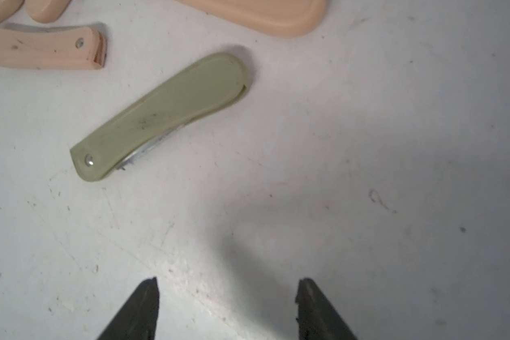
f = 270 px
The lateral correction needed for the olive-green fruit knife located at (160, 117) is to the left.
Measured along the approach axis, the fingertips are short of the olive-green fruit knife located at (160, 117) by 2.3in.
